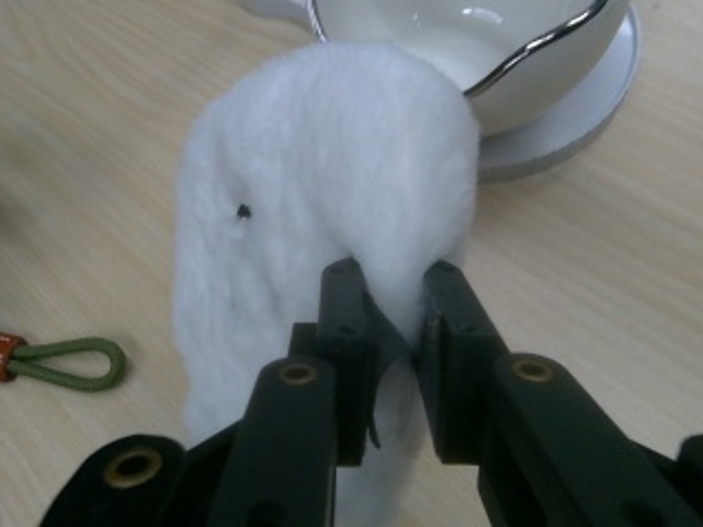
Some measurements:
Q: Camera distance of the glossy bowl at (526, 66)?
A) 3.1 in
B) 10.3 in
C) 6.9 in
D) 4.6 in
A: C) 6.9 in
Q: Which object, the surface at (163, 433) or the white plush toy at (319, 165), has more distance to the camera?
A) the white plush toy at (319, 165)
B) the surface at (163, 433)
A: B) the surface at (163, 433)
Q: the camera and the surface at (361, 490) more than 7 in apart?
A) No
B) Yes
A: A) No
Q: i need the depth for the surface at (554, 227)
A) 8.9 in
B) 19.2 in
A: A) 8.9 in
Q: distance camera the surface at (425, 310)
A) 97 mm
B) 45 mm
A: A) 97 mm
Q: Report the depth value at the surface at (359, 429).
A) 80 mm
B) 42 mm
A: A) 80 mm
